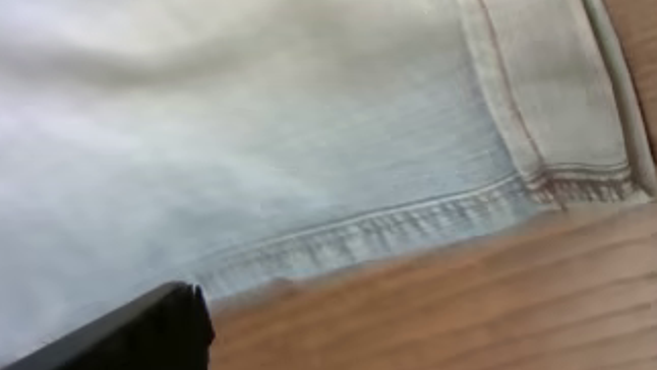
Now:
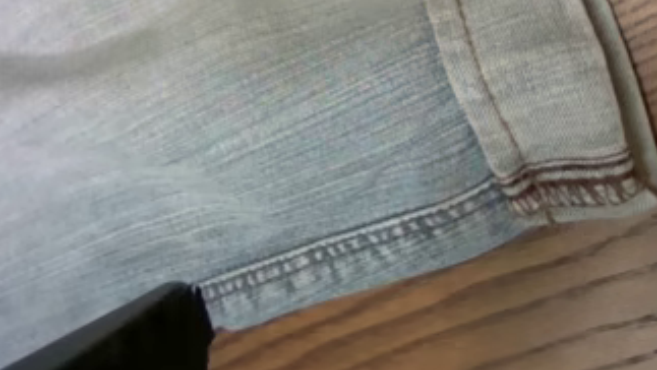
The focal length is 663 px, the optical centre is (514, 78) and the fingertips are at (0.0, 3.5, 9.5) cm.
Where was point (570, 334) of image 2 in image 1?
[589, 287]
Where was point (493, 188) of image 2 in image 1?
[516, 180]
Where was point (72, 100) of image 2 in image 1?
[156, 94]
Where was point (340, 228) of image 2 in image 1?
[388, 205]
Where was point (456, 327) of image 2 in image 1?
[494, 280]
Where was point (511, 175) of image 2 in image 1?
[532, 174]
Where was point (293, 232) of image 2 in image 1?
[347, 206]
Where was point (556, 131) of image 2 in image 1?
[569, 143]
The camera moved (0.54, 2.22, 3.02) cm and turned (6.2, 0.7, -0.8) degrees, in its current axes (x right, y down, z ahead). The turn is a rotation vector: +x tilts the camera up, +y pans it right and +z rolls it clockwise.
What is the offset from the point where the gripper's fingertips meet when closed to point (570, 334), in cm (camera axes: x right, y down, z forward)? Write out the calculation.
Same point in image 1: (589, 287)
Lens distortion: small
Without the rotation = (589, 287) rotated by (-6.2, -0.7, 0.8) degrees = (580, 370)
Parallax in y = 370 - 334 = 36 px
Pixels from centre = 370 - 78 = 292 px
Depth = (focal length * move down - pixels from centre * move ahead) / parallax = (663 * 2.22 - 292 * 3.02) / 36 = (1471.86 - 881.84) / 36 = 590.02 / 36 = 16.4 cm
Right of the camera = (x - centre x) * depth / focal length = (570 - 514) * 16.4 / 663 = 1.4 cm
Down from the camera = (y - centre y) * depth / focal length = (334 - 78) * 16.4 / 663 = 6.3 cm
Offset = (right, down, depth) - fingertips = (1.4, 6.3, 16.4) - (0.0, 3.5, 9.5) = (1.4, 2.8, 6.9) cm
Would closing now pinch that exact spot? no
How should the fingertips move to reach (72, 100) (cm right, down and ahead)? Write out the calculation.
Same point in image 1: (156, 94)
Lens distortion: small
Without the rotation = (156, 94) rotated by (-6.2, -0.7, 0.8) degrees = (142, 161)
Parallax in x = 142 - 72 = 70 px
Pixels from centre = 142 - 514 = -372 px
Depth = (focal length * move right - pixels from centre * move ahead) / parallax = (663 * 0.54 - (-372) * 3.02) / 70 = (358.02 - (-1123.44)) / 70 = 1481.46 / 70 = 21.2 cm
Right of the camera: about -14.4 cm
Down from the camera: about 0.7 cm
Offset = (right, down, depth) - fingertips = (-14.4, 0.7, 21.2) - (0.0, 3.5, 9.5) = (-14.4, -2.8, 11.7) cm
Would closing now pinch that exact spot? no
